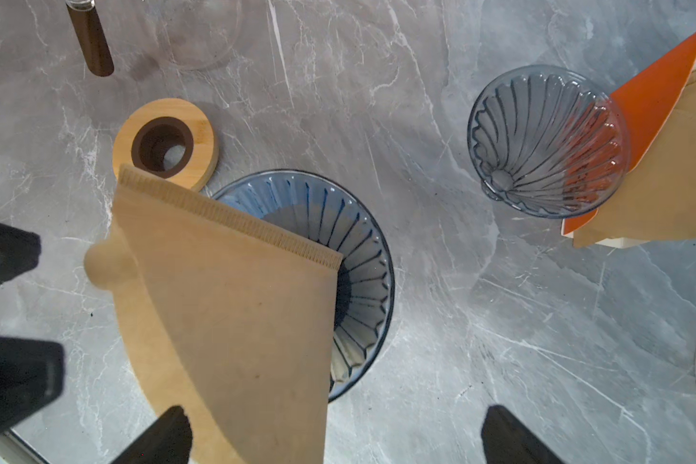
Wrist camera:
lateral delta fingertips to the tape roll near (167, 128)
Left 6.5 inches
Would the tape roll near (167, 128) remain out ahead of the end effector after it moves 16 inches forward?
No
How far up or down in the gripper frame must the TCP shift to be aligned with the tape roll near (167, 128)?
Up 1.4 inches
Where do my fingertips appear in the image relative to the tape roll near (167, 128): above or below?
Below
